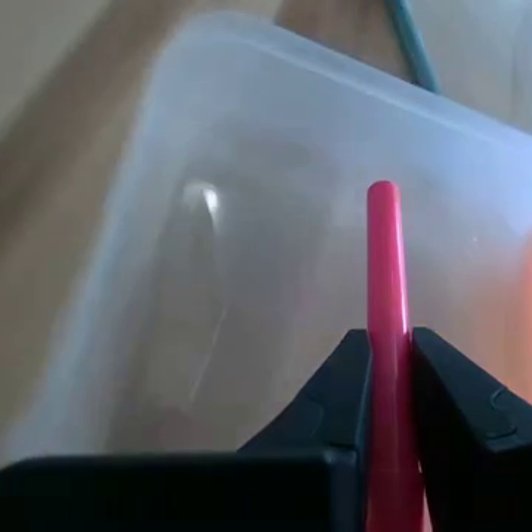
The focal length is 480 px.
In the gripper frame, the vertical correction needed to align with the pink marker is 7 mm down.
